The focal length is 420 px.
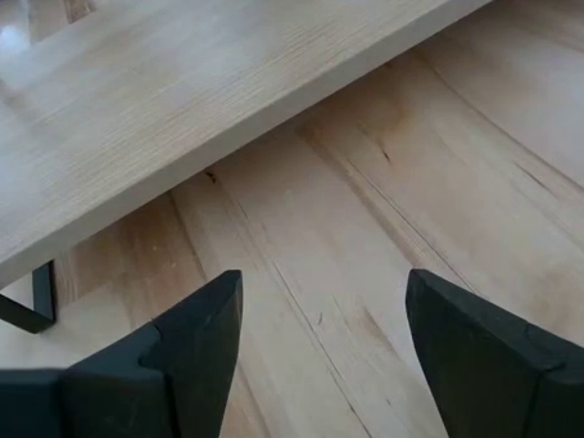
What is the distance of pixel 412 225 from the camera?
0.177 meters

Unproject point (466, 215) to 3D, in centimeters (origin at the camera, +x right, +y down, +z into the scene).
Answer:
(7.2, -0.2, 17.3)

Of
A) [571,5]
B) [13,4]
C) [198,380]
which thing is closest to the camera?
[198,380]

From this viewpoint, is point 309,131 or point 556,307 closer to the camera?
point 556,307

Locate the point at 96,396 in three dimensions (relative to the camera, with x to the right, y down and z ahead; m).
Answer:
(-0.019, 0.018, 0.041)

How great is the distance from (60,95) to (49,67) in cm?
4.6

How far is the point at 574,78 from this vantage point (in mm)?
197

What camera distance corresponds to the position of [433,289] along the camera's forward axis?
91 mm

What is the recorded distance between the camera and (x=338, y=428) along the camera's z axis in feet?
0.461

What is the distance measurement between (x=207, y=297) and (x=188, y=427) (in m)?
0.026

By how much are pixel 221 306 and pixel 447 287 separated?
0.165ft

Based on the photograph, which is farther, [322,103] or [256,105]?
[322,103]

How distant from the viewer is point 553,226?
0.159 metres

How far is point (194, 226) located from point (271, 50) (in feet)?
0.317

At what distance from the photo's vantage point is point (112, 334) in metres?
0.190

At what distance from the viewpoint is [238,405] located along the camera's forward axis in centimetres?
15.5

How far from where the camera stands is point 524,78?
0.206 meters

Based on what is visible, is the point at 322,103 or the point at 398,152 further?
the point at 322,103

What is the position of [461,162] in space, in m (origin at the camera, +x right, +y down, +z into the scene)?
(0.077, -0.026, 0.188)

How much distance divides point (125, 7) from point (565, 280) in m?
0.316

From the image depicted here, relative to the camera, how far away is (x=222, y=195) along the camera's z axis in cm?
22.1

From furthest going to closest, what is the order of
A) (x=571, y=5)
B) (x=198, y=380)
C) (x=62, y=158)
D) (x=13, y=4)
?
1. (x=13, y=4)
2. (x=571, y=5)
3. (x=62, y=158)
4. (x=198, y=380)
